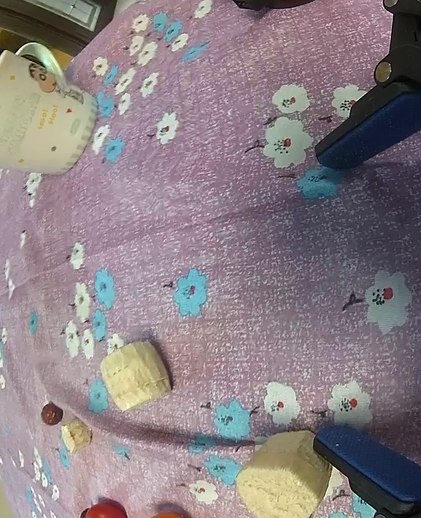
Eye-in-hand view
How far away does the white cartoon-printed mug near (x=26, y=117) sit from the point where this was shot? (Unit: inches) The depth is 7.0 inches.
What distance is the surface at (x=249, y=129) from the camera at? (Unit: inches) Maybe 5.4 inches.
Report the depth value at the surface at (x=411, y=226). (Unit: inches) Maybe 3.6 inches.
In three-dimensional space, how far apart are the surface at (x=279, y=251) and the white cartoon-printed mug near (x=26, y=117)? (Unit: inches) Around 7.9 inches, point to point.
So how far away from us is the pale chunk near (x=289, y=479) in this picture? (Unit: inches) It's about 3.0 inches away.
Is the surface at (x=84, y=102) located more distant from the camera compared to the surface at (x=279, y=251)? Yes
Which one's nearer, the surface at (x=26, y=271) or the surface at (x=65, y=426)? It looks like the surface at (x=65, y=426) is nearer.
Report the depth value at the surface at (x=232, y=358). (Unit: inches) 5.2 inches.
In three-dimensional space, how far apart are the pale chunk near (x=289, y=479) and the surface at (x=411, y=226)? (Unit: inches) It's about 3.8 inches.
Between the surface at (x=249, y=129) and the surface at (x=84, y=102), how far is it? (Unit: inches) Looks like 6.4 inches.
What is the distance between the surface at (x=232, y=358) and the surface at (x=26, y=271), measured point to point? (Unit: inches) Looks like 10.0 inches.
